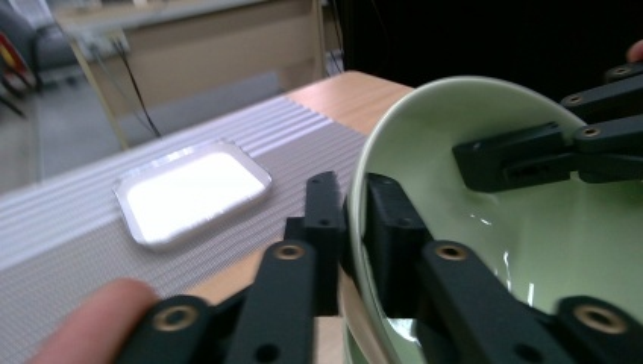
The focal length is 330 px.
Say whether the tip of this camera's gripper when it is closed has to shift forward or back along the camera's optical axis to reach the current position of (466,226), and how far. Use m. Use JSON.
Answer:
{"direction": "forward", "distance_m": 0.025}

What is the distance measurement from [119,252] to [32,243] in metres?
0.105

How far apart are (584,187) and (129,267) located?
33.1cm

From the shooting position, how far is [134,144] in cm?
177.8

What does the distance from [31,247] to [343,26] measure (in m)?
1.396

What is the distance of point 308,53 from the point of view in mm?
1867

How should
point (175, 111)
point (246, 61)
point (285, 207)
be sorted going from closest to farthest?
point (285, 207) → point (246, 61) → point (175, 111)

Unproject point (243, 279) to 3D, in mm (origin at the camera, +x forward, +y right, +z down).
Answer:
(274, -64, 82)

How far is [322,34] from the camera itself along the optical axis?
6.019 feet

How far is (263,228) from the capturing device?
1.056 feet

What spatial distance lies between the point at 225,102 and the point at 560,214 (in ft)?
7.800

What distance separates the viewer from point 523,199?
5.28 inches

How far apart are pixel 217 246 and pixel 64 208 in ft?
0.714

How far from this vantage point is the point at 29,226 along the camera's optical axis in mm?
359

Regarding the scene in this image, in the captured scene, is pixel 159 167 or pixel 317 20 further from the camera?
pixel 317 20

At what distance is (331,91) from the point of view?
0.592 meters

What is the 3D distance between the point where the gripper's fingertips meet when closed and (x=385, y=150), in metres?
0.022

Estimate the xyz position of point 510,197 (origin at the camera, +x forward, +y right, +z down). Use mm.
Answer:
(136, 79, 7)

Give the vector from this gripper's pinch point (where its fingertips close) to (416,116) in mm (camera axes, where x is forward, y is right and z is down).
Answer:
(0, 22, -29)

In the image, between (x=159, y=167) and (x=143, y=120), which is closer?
(x=159, y=167)

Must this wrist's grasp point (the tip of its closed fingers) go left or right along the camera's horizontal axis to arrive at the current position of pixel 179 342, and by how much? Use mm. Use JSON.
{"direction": "left", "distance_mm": 33}

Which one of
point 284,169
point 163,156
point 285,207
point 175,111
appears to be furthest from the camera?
point 175,111

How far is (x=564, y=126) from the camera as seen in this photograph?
0.102m

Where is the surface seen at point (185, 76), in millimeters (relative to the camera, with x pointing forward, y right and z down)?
(1530, -628, -490)

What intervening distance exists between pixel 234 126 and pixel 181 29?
3.906 ft

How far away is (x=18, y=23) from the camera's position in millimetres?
2733

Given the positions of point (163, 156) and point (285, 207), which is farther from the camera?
point (163, 156)
